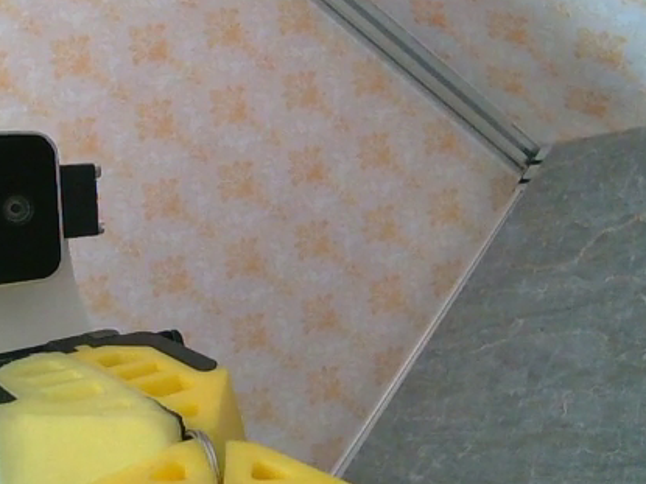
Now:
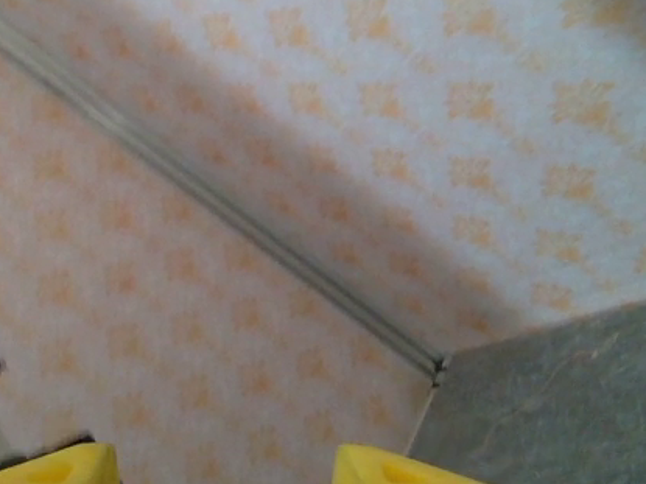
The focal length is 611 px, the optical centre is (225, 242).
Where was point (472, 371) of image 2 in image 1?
[575, 166]
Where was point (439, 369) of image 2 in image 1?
[531, 162]
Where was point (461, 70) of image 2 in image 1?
out of view
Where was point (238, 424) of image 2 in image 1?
[287, 216]
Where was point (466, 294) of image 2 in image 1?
[586, 69]
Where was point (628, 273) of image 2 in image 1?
out of view
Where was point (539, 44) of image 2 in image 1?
out of view
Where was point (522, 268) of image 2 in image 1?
out of view
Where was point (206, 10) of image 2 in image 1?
out of view
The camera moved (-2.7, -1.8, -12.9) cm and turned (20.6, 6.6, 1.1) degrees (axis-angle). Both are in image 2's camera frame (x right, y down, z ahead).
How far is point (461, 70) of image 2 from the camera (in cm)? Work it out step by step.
Same point in image 1: out of view, so can't triangulate
Depth ≈ 55.3 cm
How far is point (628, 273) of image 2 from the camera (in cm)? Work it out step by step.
Same point in image 1: out of view, so can't triangulate
Depth ≈ 62.1 cm
